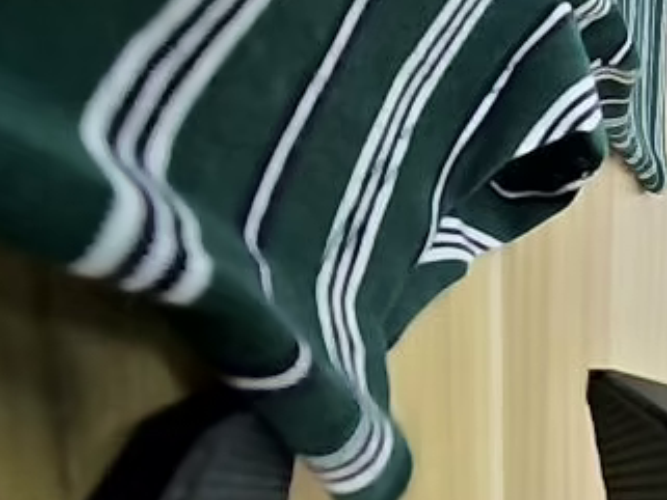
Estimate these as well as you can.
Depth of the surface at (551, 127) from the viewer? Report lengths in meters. Roughly 0.135 m from the viewpoint.
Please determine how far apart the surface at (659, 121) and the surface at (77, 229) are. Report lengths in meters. My estimate is 0.321 m.
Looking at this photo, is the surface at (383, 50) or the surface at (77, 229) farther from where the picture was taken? Probably the surface at (383, 50).
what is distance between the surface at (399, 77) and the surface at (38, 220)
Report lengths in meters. Just about 0.064 m.
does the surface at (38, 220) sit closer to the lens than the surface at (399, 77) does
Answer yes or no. yes
